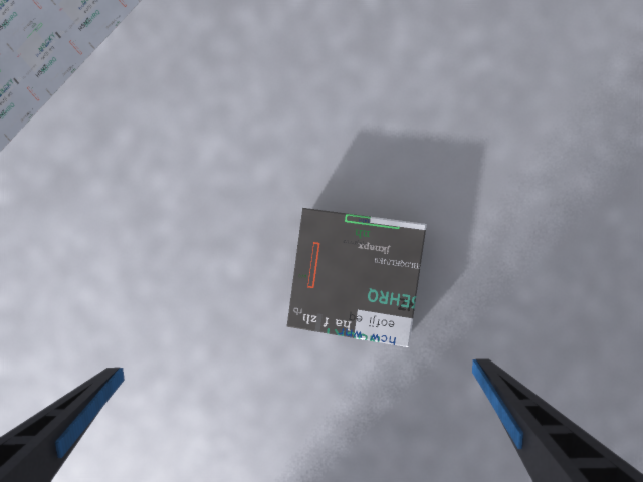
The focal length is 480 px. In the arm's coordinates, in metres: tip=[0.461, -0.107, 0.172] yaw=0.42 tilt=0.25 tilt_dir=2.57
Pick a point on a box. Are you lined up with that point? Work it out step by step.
Box: at (357, 276)
Where the gripper would land: (342, 305)
Gap right in the image ≈ 0.008 m
Gap up in the image ≈ 0.015 m
Image right, in the arm's axes = (cos(yaw), sin(yaw)) = (cos(0.42), sin(0.42)) = (0.913, 0.408)
Image up, in the arm's axes = (-sin(yaw), cos(yaw)) = (-0.408, 0.913)
Move = gap right × image right + gap up × image up = 0.008 × (0.913, 0.408) + 0.015 × (-0.408, 0.913) = (0.001, 0.017) m
New position = tip + move = (0.461, -0.107) + (0.001, 0.017) = (0.462, -0.090) m
Distance to move = √(0.001² + 0.017²) = 0.017 m
Lined up (within 0.02 m)? 0.017 < 0.02, so yes
